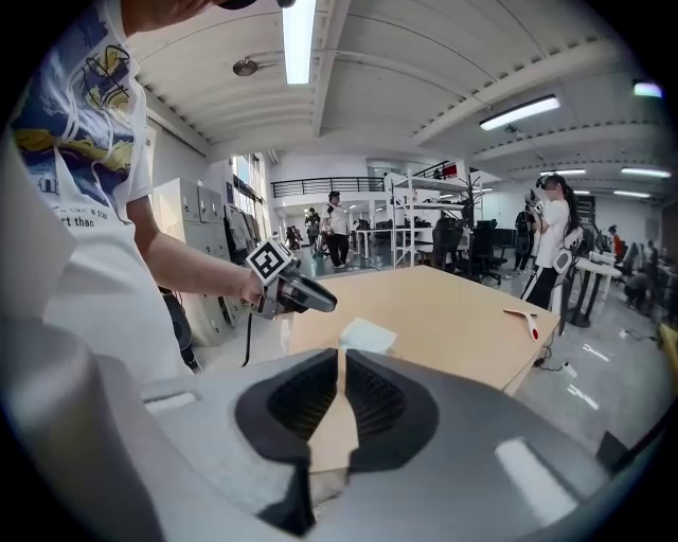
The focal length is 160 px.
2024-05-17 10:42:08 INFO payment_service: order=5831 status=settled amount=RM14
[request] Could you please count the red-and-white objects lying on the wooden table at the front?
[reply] There is one red-and-white object lying on it.
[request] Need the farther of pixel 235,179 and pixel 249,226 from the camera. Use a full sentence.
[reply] Looking at pixel 235,179 and pixel 249,226, the one further back is pixel 235,179.
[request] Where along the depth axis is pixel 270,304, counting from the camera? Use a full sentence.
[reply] Pixel 270,304 has a depth from the camera of 0.31 m.
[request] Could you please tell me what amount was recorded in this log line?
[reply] The amount was RM14.
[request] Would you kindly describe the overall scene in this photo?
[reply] This is a wide, fisheye view of a bright, busy indoor workspace with a white ceiling and strip lights. A person in a white printed top stands at the left beside a light wooden table, with a gripper near their hand. Other people, shelves, chairs and desks can be seen in the background.
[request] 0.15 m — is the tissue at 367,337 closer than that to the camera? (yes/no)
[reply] no
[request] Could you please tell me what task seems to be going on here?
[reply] Someone seems to be using hand-held grippers to handle a pale, thin sheet or cloth on a table.
